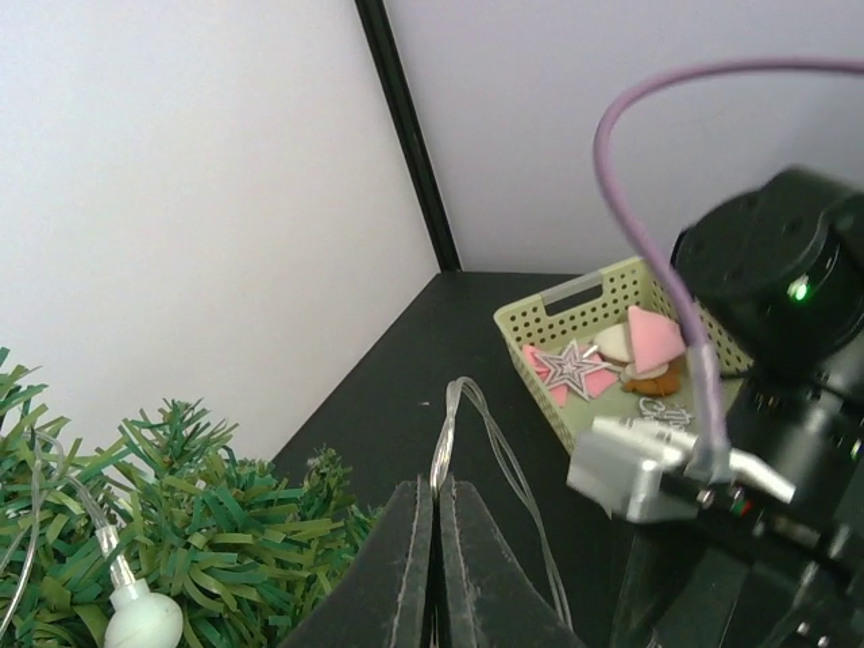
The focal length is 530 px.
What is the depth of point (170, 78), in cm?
54.2
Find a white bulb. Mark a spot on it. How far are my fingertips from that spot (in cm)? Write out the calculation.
Where the fingertips would meet: pixel (436, 510), depth ~ 9.6 cm
White bulb: pixel (149, 620), depth ~ 11.3 cm
Forward = object depth - fingertip depth = 11.3 - 9.6 = 1.7 cm
Right of the fingertips ~ -6.2 cm
Down from the fingertips ~ 3.0 cm
Total distance = sqrt(forward**2 + right**2 + down**2) = sqrt(1.7**2 + (-6.2)**2 + 3.0**2) = 7.1 cm
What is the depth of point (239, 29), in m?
0.603
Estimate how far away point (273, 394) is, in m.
0.688
